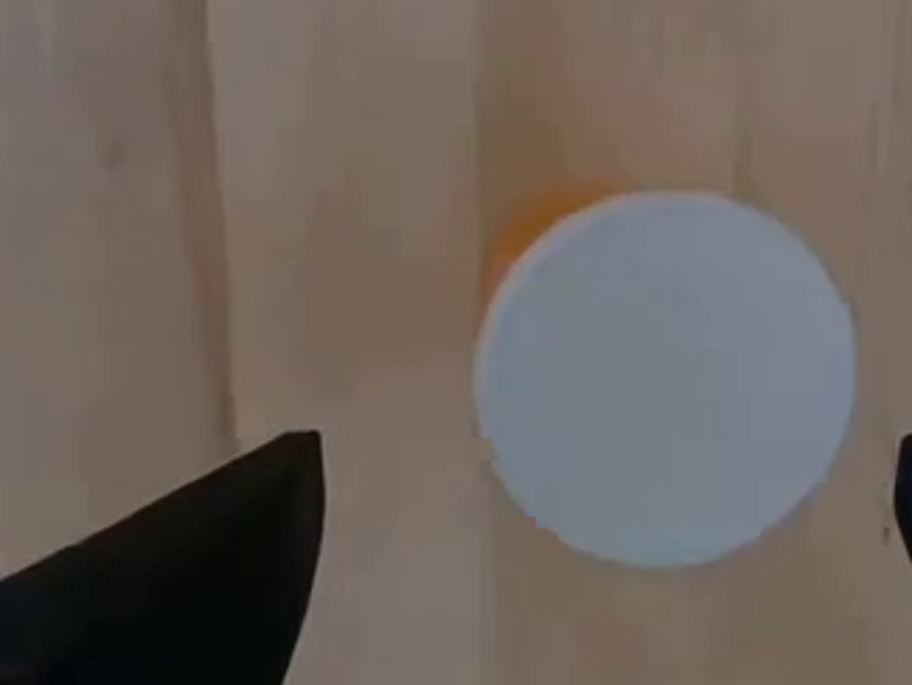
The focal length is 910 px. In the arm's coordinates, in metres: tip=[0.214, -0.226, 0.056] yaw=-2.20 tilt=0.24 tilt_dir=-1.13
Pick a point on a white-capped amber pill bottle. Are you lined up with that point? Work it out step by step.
White-capped amber pill bottle: pixel (669, 380)
Going straight down, the gripper lands at: (622, 477)
Offset right in the image ≈ 0.005 m
Offset up in the image ≈ 0.011 m
Image right, in the arm's axes = (cos(yaw), sin(yaw)) = (cos(-2.20), sin(-2.20)) = (-0.589, -0.808)
Image up, in the arm's axes = (-sin(yaw), cos(yaw)) = (0.808, -0.589)
Move = offset right × image right + offset up × image up = 0.005 × (-0.589, -0.808) + 0.011 × (0.808, -0.589) = (0.006, -0.011) m
New position = tip + move = (0.214, -0.226) + (0.006, -0.011) = (0.220, -0.237) m
Distance to move = √(0.006² + (-0.011)²) = 0.013 m
Lined up (within 0.02 m)? 0.013 < 0.02, so yes
